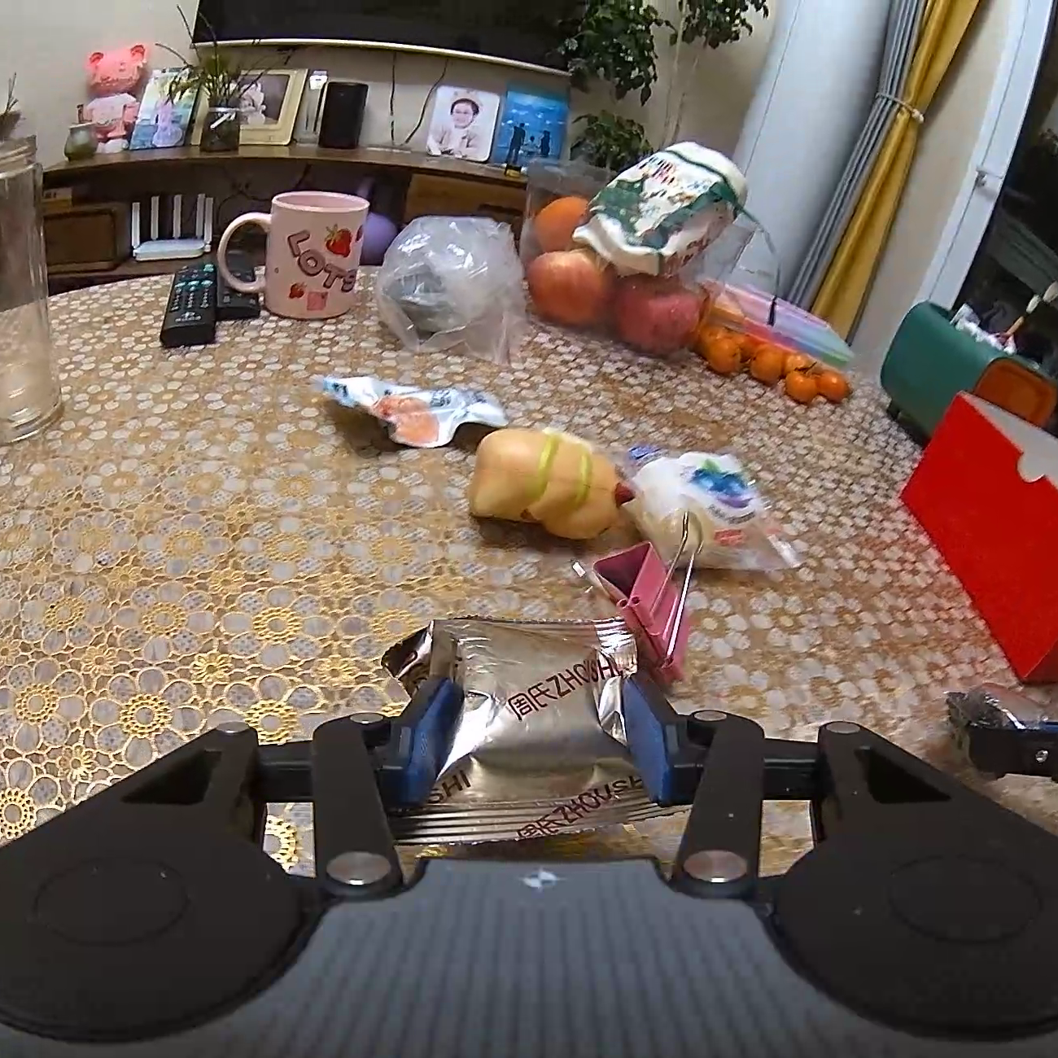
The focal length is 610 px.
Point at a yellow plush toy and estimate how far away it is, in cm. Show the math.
Position in the image: (544, 483)
Opposite edges: (474, 466), (624, 499)
Span in the image = √((624 - 474)² + (499 - 466)²) = 154 px
Physical span ≈ 7.3 cm
Distance = focal length · physical span / span in the image = 610 · 7.3 / 154 = 28.9 cm
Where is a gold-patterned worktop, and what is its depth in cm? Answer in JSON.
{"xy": [137, 553], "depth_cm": 23.4}
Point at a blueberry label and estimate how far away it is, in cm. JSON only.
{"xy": [707, 500], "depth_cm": 28.8}
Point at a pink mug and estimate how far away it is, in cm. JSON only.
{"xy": [312, 256], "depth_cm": 41.5}
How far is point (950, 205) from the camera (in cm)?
121.7
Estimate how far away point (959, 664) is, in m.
0.306
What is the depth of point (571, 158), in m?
1.572
